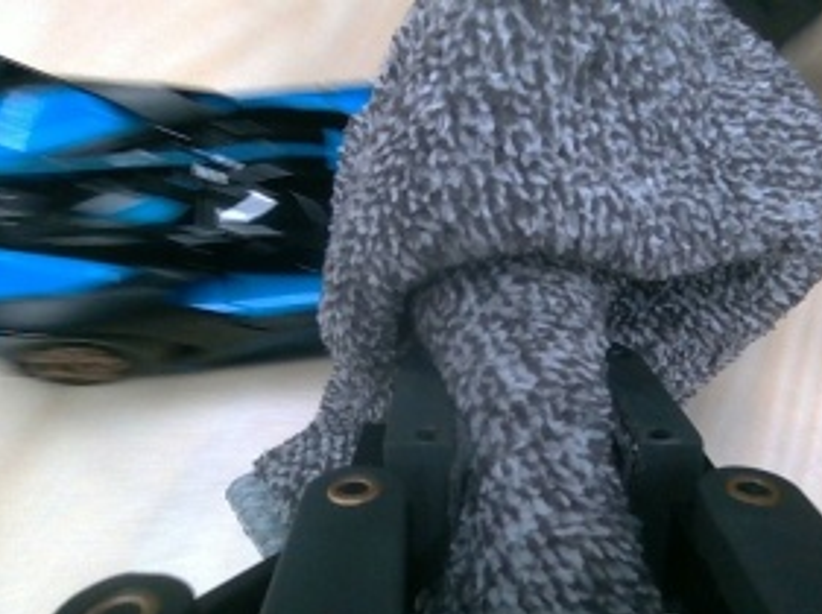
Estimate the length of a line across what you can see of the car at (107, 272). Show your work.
Physical size: about 6.7 cm
Edge pixels: (97, 382), (126, 85)
Apparent size = sqrt((126 - 97)^2 + (382 - 85)^2) = 298 px
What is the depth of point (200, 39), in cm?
19.0
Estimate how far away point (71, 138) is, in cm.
13.5
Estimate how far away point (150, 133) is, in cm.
14.0
